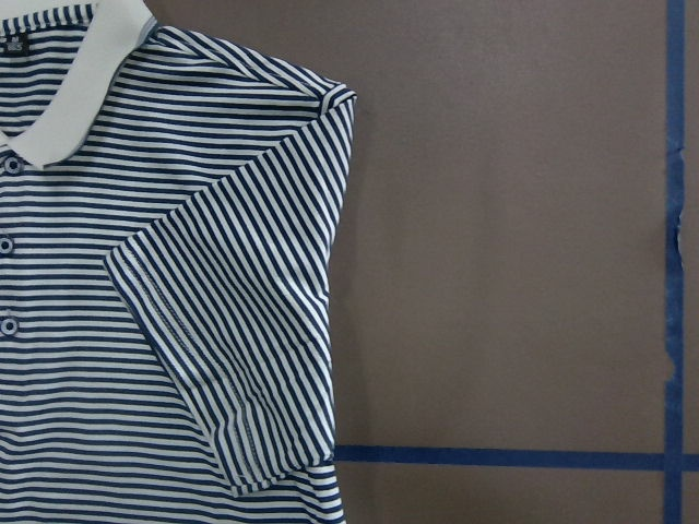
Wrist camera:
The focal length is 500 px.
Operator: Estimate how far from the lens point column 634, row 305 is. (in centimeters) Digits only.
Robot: 28.5
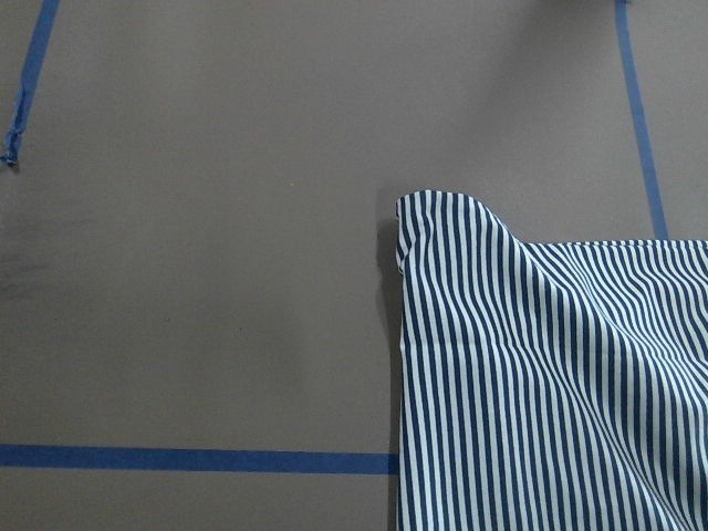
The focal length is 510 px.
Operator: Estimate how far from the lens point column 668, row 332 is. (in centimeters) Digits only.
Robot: 30.7
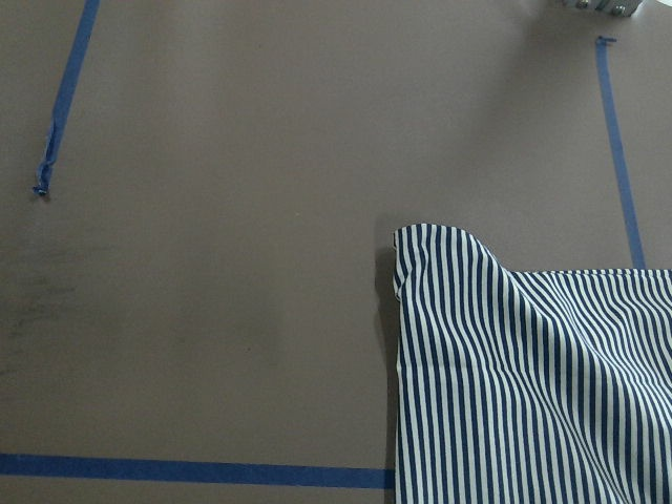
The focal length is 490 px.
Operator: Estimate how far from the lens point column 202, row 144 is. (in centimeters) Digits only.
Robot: 32.3
